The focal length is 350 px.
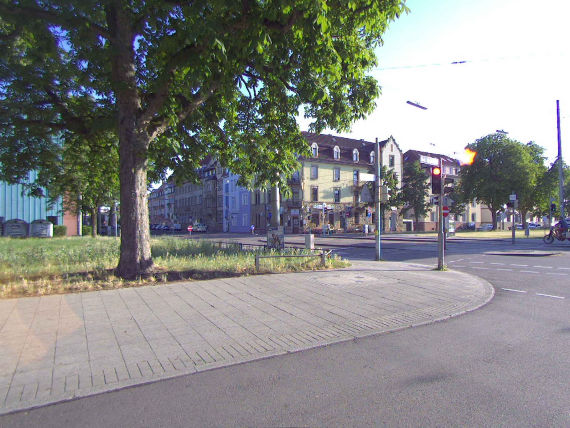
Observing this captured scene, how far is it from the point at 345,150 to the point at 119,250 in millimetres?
56969

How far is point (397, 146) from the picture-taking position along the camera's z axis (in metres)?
66.8

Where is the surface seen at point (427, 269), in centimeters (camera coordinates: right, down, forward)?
(415, 154, 1008)

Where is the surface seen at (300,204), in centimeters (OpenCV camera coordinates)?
(250, -144, 5484)

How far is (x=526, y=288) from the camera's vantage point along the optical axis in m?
7.63

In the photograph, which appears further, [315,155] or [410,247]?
[315,155]

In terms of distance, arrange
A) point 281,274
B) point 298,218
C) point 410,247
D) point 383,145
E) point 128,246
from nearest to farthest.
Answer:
point 128,246 < point 281,274 < point 410,247 < point 298,218 < point 383,145

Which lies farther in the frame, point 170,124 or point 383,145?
point 383,145

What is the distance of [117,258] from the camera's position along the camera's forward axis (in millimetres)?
7782

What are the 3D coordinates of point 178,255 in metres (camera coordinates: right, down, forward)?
(-3.58, 1.35, 11.91)

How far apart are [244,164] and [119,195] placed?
18.0 ft

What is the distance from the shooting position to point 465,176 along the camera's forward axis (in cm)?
6343

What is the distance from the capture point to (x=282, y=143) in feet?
35.3

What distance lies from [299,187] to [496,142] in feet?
110

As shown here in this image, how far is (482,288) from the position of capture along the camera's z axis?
744cm

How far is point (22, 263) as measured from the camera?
31.4ft

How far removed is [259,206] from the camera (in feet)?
207

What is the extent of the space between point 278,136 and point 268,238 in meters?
4.62

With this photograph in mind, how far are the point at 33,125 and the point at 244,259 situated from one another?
21.7ft

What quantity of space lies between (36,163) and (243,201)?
185ft

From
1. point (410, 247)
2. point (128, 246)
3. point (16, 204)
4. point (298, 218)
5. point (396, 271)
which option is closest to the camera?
point (128, 246)

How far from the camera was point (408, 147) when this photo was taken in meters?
77.8

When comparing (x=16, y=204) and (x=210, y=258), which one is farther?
(x=16, y=204)
